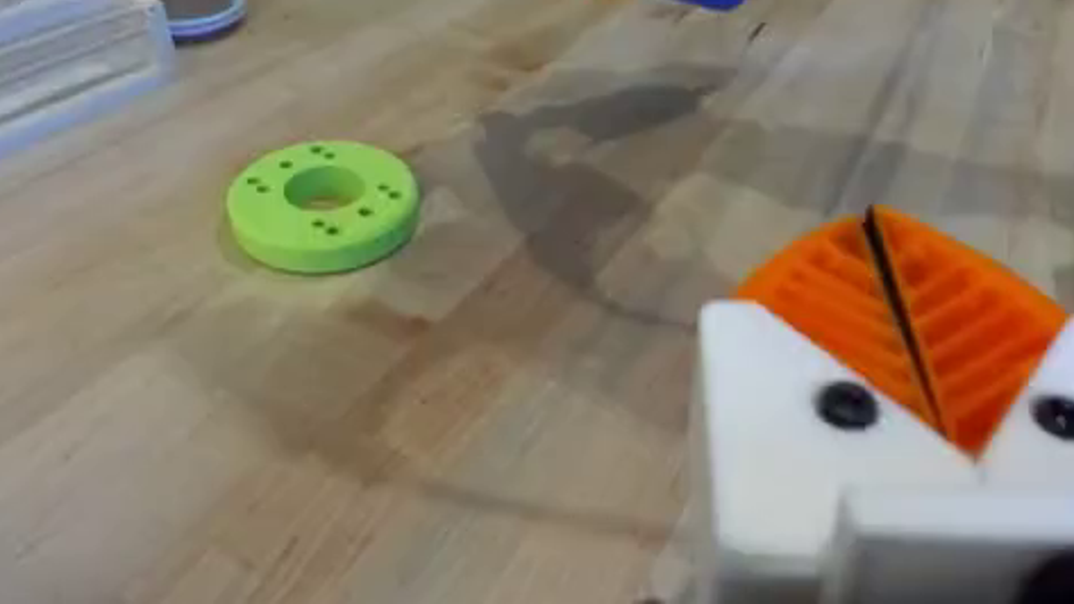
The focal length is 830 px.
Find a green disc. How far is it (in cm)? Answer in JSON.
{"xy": [325, 196], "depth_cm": 43.0}
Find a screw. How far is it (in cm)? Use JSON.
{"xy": [843, 400], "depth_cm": 11.3}
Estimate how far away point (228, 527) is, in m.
0.29
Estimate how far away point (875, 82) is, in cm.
63.4
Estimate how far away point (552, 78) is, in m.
0.57
